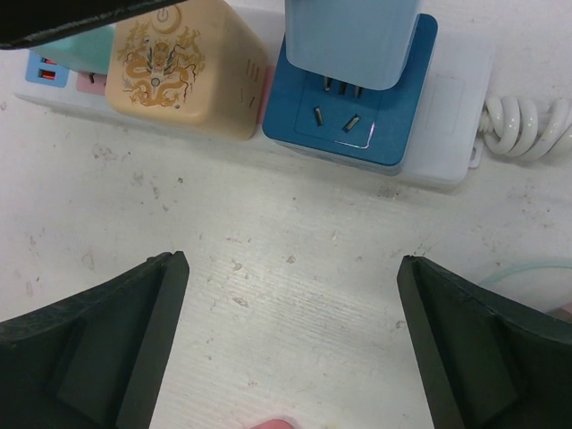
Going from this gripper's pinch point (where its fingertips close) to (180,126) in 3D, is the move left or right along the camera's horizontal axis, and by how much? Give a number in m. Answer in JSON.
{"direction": "left", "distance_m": 0.051}

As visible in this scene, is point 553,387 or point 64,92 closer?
point 553,387

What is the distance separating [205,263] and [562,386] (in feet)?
0.751

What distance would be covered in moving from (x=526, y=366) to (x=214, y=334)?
22.3 cm

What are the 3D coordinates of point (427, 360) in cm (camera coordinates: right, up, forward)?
(4.4, -4.5, 11.8)

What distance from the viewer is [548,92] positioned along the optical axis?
210 mm

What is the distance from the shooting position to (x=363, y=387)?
23.8cm

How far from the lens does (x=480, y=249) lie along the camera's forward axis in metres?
0.220

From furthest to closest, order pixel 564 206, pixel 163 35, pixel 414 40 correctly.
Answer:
pixel 564 206
pixel 163 35
pixel 414 40

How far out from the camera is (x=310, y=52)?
0.129 metres

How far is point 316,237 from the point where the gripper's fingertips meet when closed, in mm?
97

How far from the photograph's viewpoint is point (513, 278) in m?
0.215

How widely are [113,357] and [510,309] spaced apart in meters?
0.095

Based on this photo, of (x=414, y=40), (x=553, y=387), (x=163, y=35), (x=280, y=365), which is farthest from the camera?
(x=280, y=365)

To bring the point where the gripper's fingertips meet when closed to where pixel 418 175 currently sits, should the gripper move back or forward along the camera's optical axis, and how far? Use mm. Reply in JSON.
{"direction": "forward", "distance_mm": 51}

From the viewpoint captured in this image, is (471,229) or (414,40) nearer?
(414,40)

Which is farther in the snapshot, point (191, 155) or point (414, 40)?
point (191, 155)

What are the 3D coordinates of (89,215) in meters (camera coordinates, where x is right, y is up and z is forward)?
(-0.144, -0.001, 0.289)

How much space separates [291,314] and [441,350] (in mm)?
150

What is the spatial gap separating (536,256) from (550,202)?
0.031 metres

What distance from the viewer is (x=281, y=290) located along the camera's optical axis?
0.251 meters

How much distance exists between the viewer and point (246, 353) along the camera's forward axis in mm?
258

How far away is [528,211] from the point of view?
0.213 metres

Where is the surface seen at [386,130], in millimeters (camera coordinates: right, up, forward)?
(38, 32, 147)

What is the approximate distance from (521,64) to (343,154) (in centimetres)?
14.0

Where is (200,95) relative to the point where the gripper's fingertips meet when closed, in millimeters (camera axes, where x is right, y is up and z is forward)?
(-39, 69, 18)

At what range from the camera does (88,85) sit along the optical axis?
252 millimetres
